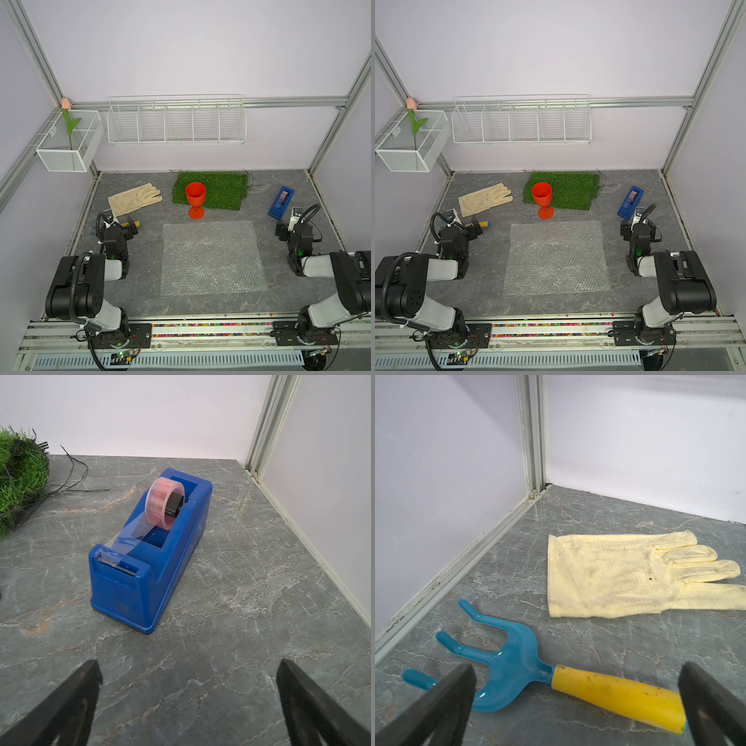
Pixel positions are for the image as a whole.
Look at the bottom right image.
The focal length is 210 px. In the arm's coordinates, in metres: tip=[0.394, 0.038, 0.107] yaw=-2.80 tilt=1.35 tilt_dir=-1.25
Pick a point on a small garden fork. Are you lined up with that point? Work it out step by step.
Small garden fork: at (511, 664)
Where the gripper would land if lowered straight down: (564, 734)
Gap right in the image ≈ -0.047 m
Gap up in the image ≈ 0.042 m
Image right, in the arm's axes = (cos(yaw), sin(yaw)) = (cos(-2.80), sin(-2.80)) = (-0.942, -0.335)
Image up, in the arm's axes = (-sin(yaw), cos(yaw)) = (0.335, -0.942)
Move = gap right × image right + gap up × image up = -0.047 × (-0.942, -0.335) + 0.042 × (0.335, -0.942) = (0.058, -0.024) m
Goal = tip + move = (0.394, 0.038) + (0.058, -0.024) = (0.452, 0.014) m
Length of the move = √(0.058² + (-0.024)²) = 0.063 m
Lined up (within 0.02 m)? 0.063 ≥ 0.02, so no
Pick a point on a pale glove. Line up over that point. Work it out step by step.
Pale glove: at (627, 580)
Where the gripper would land if lowered straight down: (564, 734)
Gap right in the image ≈ 0.074 m
Gap up in the image ≈ 0.140 m
Image right, in the arm's axes = (cos(yaw), sin(yaw)) = (cos(-2.80), sin(-2.80)) = (-0.942, -0.335)
Image up, in the arm's axes = (-sin(yaw), cos(yaw)) = (0.335, -0.942)
Move = gap right × image right + gap up × image up = 0.074 × (-0.942, -0.335) + 0.140 × (0.335, -0.942) = (-0.023, -0.157) m
Goal = tip + move = (0.394, 0.038) + (-0.023, -0.157) = (0.371, -0.119) m
Length of the move = √((-0.023)² + (-0.157)²) = 0.159 m
Lined up before the move (within 0.02 m)? 0.159 ≥ 0.02, so no
